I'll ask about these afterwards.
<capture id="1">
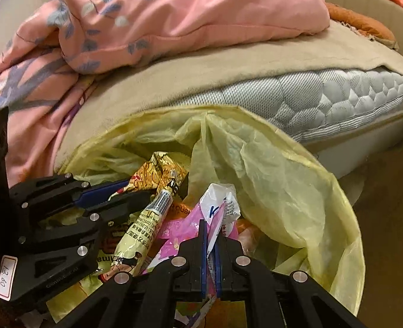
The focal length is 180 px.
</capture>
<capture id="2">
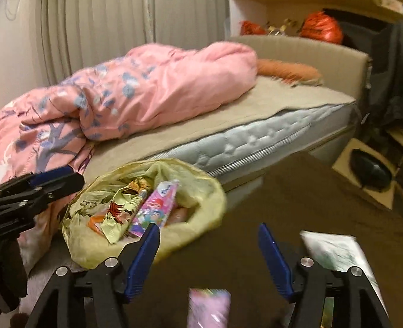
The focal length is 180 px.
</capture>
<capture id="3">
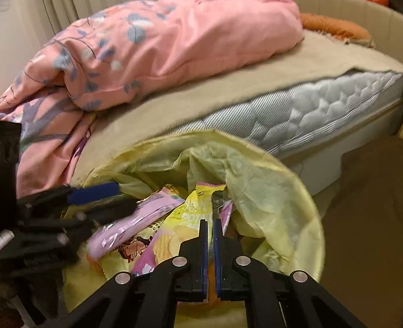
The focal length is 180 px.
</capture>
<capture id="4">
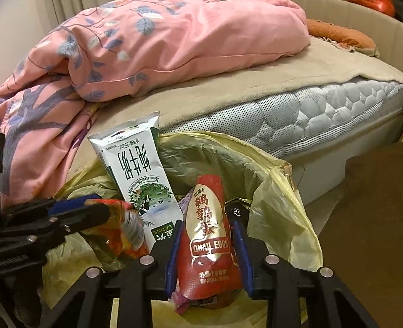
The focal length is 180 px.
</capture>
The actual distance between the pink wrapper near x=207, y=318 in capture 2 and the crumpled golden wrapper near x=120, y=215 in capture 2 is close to 188 mm.
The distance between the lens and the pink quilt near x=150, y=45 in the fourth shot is 217 mm.
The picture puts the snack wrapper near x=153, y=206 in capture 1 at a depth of 131 mm.
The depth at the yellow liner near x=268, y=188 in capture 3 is 142 mm.
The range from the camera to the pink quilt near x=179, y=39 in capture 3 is 242 mm.
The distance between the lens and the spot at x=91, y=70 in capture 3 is 210 mm.
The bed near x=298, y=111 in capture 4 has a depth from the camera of 250 mm.
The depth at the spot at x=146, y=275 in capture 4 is 67 mm.
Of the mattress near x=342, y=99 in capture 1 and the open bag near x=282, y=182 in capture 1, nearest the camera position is the open bag.
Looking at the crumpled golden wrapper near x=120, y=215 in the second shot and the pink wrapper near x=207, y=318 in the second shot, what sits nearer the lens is the pink wrapper.
